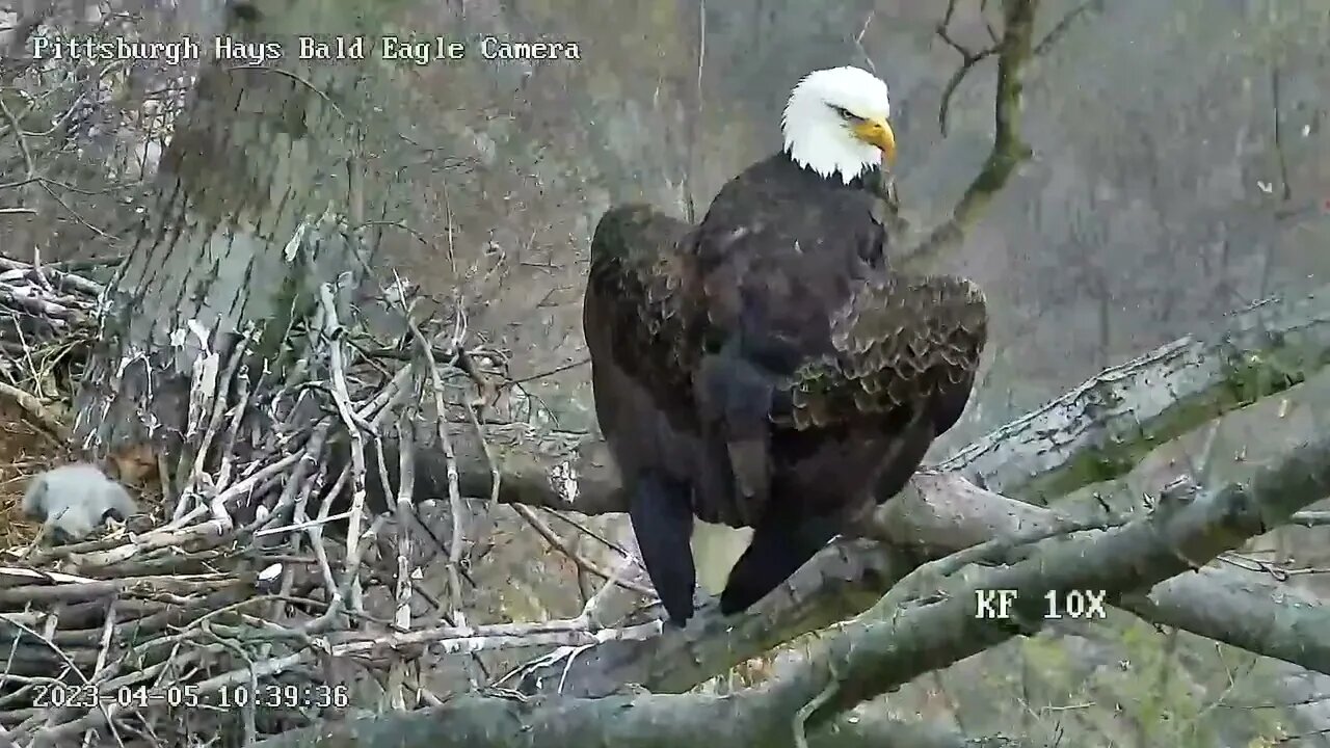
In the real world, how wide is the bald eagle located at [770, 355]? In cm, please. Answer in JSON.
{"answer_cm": 51.1}
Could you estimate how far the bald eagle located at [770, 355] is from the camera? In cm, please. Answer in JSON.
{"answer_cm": 241.6}
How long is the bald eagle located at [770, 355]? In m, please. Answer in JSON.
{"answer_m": 0.760}
